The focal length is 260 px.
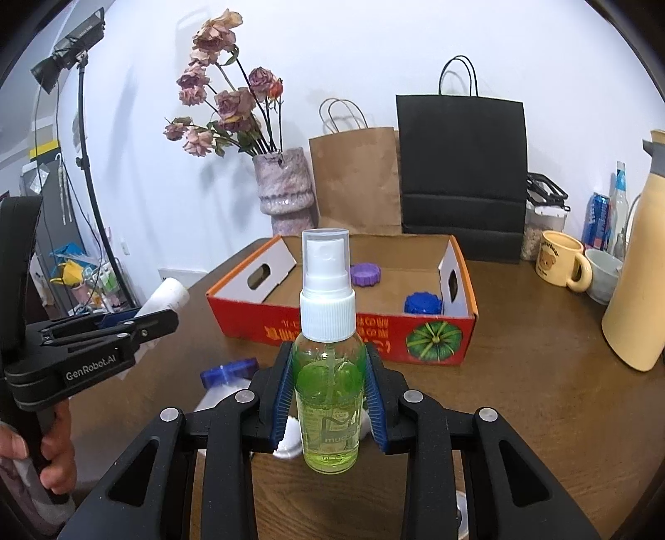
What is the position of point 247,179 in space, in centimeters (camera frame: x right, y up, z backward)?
(-24.4, 30.0, -68.5)

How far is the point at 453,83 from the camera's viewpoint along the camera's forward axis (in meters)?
0.378

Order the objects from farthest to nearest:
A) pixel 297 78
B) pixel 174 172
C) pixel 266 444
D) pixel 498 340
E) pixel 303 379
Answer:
pixel 174 172 → pixel 297 78 → pixel 498 340 → pixel 303 379 → pixel 266 444

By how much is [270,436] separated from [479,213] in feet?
1.619

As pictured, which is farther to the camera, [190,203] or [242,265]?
[190,203]

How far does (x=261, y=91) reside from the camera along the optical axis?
1.200 ft

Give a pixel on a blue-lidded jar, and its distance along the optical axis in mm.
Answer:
(229, 372), 219 mm

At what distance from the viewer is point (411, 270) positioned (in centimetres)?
44.3

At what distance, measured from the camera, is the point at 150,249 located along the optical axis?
1.053 m

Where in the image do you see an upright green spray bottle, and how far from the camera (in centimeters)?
[328,399], 9.5 centimeters

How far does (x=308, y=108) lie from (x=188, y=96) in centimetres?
29.9

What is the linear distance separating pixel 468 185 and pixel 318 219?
1.270ft

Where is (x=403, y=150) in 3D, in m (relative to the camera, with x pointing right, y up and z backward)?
(0.138, 0.242, -0.416)

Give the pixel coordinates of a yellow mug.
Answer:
(561, 260)

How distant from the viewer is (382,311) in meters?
0.354

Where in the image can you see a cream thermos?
(640,266)

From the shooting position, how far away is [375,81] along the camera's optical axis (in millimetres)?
438

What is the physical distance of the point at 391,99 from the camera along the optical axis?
450mm

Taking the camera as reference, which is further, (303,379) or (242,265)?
(242,265)

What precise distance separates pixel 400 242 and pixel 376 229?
127mm

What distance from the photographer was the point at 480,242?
43.4 cm
